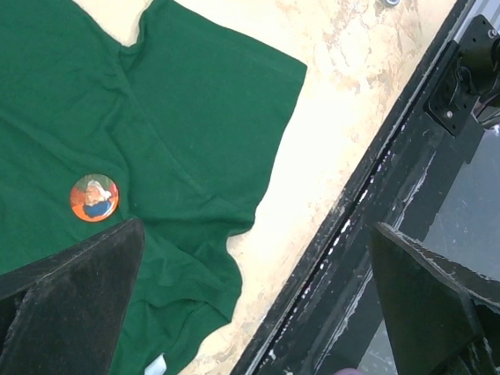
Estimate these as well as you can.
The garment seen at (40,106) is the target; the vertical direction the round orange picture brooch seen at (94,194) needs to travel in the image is up.
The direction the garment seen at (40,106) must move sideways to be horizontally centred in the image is right.
